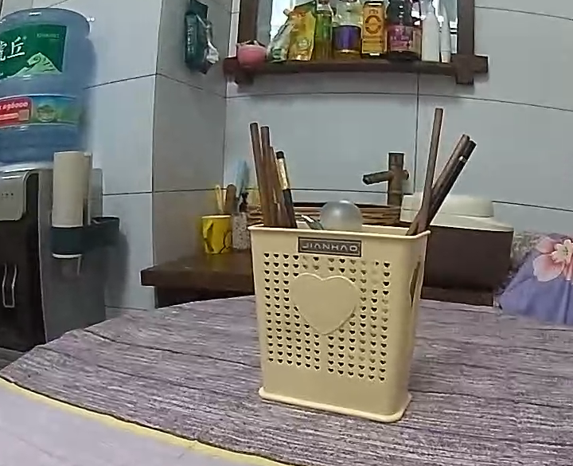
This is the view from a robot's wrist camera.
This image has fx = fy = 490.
In the real scene, pixel (508,407) and pixel (173,397) are separated by 12 inches, point to point.
Pixel (508,407) lies at roughly 15 inches from the camera.
The distance between the lens and pixel (341,246) is 15 inches.
